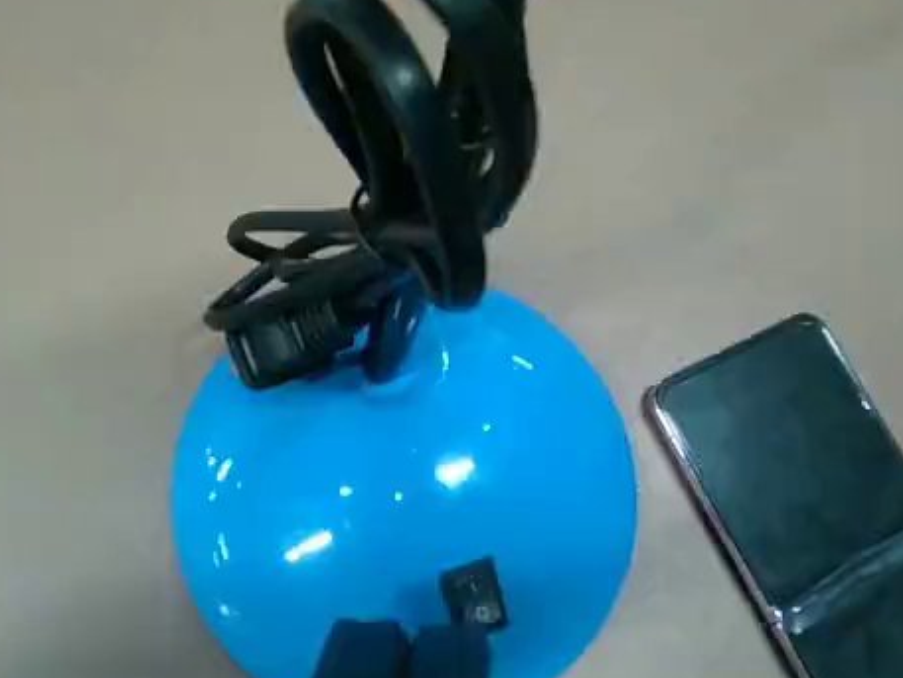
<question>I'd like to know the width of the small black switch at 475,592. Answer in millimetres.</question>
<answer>It measures about 14mm.</answer>
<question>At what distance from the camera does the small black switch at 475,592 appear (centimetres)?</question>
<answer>Depth: 19.7cm.</answer>
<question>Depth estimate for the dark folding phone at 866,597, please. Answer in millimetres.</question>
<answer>Roughly 244mm.</answer>
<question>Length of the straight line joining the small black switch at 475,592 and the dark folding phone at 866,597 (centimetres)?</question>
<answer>About 13.6cm, straight-line.</answer>
